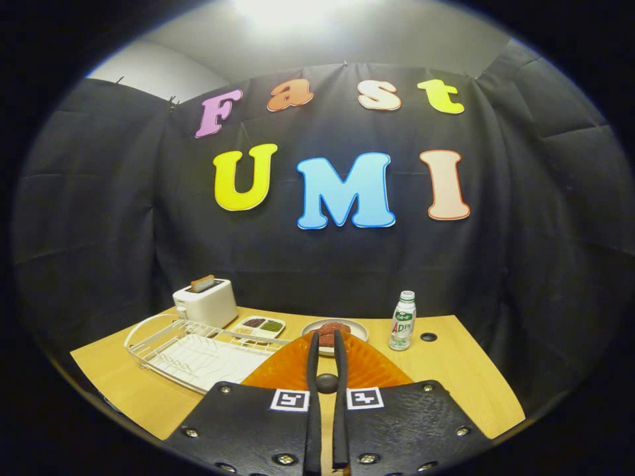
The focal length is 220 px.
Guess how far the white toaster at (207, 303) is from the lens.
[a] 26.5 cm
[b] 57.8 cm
b

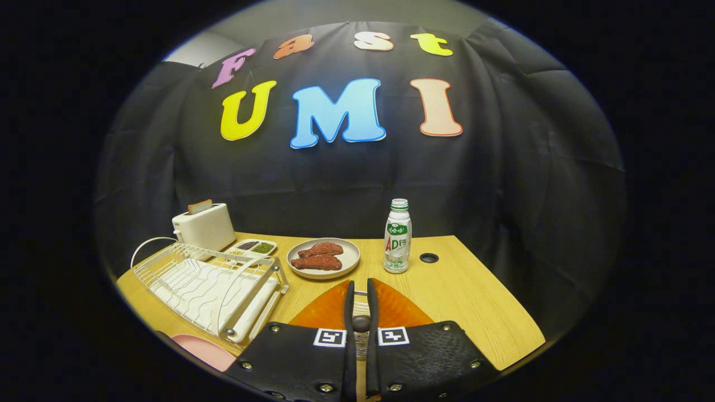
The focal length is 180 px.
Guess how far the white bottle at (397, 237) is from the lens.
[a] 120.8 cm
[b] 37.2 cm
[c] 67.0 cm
b

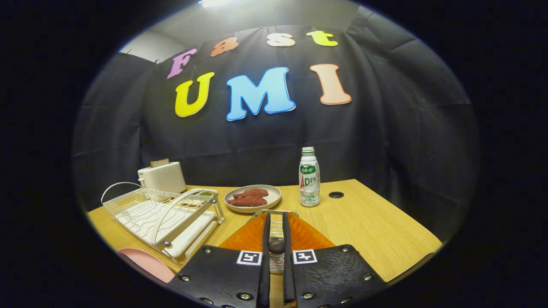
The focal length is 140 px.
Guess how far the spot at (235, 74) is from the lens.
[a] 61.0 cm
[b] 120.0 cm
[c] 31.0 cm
a

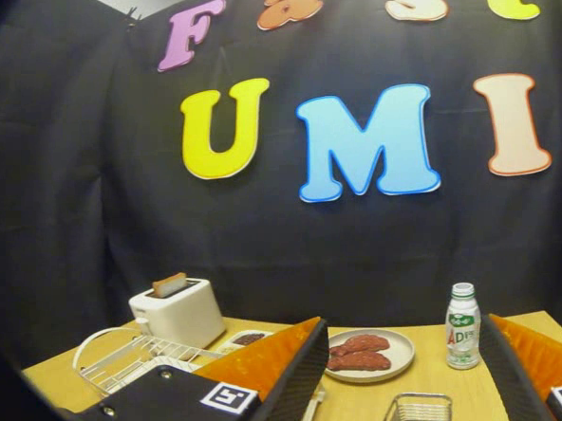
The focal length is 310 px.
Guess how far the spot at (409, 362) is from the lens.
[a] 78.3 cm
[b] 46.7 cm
b

